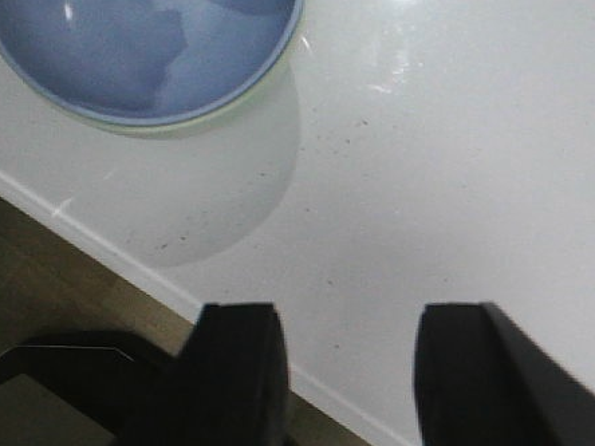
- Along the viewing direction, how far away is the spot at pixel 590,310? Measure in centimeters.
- 30.4 centimeters.
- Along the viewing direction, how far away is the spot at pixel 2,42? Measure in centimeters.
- 27.3 centimeters.
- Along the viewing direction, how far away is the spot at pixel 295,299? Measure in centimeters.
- 31.3 centimeters.
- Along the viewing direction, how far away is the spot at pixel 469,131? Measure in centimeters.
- 32.5 centimeters.
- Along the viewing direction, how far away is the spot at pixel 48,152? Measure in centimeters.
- 33.5 centimeters.
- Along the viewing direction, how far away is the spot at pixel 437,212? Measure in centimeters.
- 31.8 centimeters.
